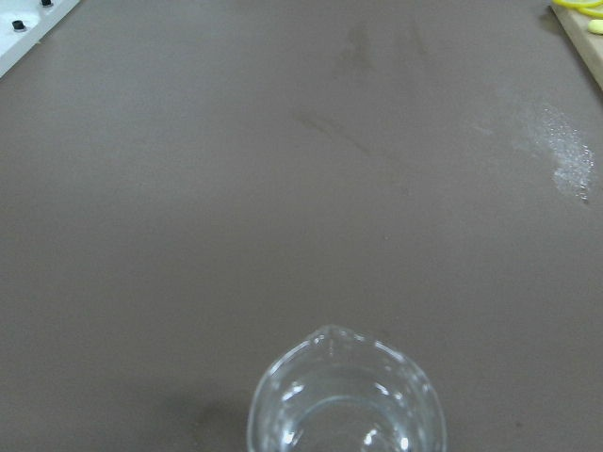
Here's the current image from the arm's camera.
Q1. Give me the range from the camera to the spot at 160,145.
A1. 34.9 cm

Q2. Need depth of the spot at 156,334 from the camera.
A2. 24.0 cm

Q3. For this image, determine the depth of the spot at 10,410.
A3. 21.2 cm

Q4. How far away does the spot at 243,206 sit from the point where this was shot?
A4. 30.5 cm

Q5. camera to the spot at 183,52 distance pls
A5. 44.8 cm

